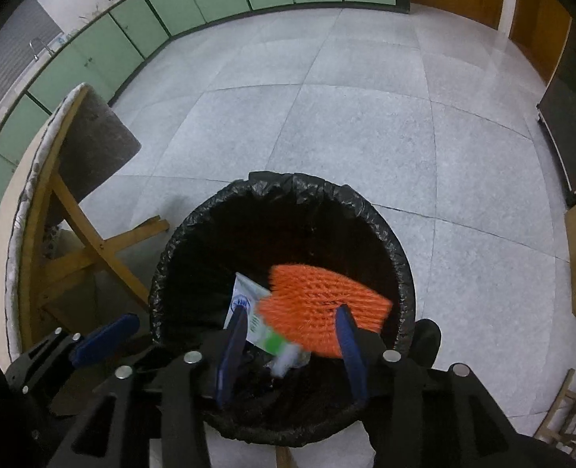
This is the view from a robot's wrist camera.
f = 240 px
What's the depth to the surface at <475, 146>?
1: 56.9 cm
2: 36.8 cm
3: 88.1 cm
4: 23.7 cm
1
How far into the scene is the bin at <197, 236>, counting from the camera?
1: 20.0 cm
2: 12.6 cm
3: 51.1 cm
4: 32.0 cm
4
what is distance between the surface at <380, 290> and the bin at <197, 236>
1: 39.7 cm
2: 15.9 cm
3: 25.1 cm
3
Estimate the camera's range to the surface at <313, 434>.
1: 6.1 cm
2: 19.5 cm
3: 10.9 cm
4: 34.9 cm
2
For this image, determine the depth of the surface at <286, 379>.
1: 34.0 cm
2: 66.4 cm
1
